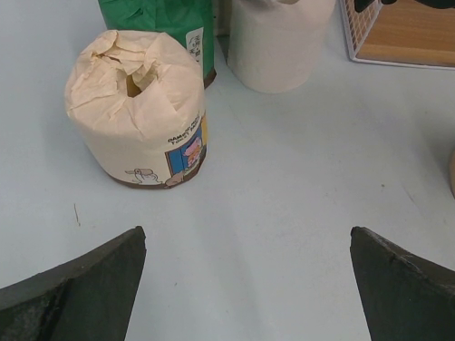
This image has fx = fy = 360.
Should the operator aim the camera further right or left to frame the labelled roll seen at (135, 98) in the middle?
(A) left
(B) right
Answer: A
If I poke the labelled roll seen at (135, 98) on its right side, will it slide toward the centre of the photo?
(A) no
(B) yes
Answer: A
